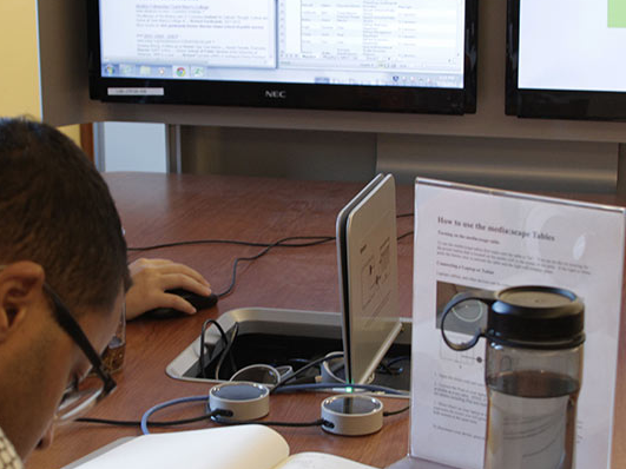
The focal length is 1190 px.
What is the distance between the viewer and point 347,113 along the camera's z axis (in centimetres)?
222

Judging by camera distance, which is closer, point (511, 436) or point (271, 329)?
point (511, 436)

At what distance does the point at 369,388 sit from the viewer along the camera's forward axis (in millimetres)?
1290

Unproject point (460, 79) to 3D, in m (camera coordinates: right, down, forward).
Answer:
(0.26, -0.27, 2.10)

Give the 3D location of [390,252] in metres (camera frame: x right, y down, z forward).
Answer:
(0.09, 0.02, 1.41)

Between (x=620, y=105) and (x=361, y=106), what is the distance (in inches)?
17.8

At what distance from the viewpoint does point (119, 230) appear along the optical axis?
2.56 feet

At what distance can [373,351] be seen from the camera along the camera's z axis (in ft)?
4.40

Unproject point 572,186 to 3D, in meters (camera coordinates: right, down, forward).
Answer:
(0.48, -0.09, 2.22)

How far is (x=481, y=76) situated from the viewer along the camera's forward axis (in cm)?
216

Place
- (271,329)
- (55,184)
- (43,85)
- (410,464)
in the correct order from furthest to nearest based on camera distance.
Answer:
(43,85) → (271,329) → (410,464) → (55,184)

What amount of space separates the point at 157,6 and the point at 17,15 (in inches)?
84.4

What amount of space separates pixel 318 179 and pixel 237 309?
2.84 ft

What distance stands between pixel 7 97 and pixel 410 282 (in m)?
2.80

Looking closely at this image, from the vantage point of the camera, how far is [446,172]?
226 centimetres

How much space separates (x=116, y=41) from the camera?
223cm

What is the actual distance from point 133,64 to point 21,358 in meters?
1.58

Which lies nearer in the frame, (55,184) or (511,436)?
(55,184)

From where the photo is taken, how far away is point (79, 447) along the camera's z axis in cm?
115

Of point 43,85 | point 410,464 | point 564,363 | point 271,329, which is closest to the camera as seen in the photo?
point 564,363

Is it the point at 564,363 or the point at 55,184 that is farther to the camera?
the point at 564,363

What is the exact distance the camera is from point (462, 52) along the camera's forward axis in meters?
2.09

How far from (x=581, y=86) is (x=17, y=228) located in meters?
1.53
